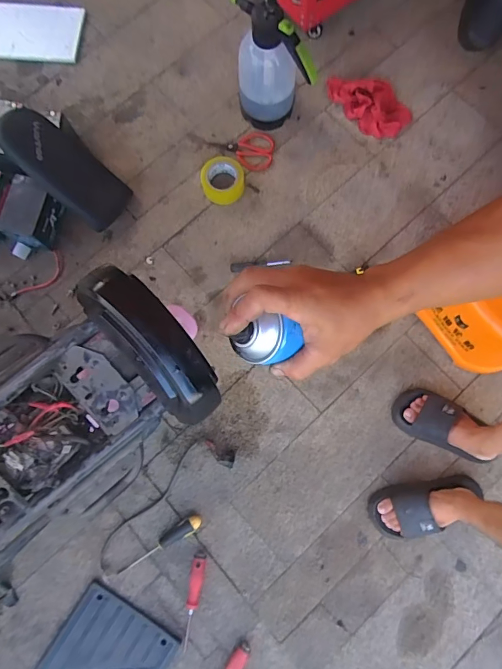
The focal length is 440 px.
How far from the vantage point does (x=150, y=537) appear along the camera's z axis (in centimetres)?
100.8

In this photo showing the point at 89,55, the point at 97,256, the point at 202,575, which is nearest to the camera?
the point at 202,575

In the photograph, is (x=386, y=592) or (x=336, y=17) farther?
(x=336, y=17)

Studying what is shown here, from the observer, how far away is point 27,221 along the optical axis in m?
1.070

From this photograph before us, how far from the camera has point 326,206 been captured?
1135 millimetres

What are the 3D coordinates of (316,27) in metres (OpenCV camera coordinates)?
(0.173, -0.799, 1.165)

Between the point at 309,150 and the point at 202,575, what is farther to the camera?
the point at 309,150

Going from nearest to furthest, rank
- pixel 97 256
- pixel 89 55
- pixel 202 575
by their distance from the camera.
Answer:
pixel 202 575 → pixel 97 256 → pixel 89 55

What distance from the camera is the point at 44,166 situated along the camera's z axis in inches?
41.15

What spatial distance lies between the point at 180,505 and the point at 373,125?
3.533ft

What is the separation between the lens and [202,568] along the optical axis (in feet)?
3.167

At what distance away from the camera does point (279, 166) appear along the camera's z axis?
116.7cm

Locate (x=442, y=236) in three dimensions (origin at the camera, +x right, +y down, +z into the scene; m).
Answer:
(0.157, -0.081, 0.358)

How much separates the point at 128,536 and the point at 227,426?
1.099ft

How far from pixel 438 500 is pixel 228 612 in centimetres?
52.7

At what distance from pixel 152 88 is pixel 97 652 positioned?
1376 mm

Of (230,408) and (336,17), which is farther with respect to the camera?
(336,17)

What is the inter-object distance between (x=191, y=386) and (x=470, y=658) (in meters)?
1.000

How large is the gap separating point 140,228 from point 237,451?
608mm

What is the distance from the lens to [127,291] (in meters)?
0.398

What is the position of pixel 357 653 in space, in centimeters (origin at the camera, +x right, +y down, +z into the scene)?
(23.4, 69.8, 93.4)

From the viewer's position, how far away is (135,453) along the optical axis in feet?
2.751

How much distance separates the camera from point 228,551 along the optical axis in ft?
3.262
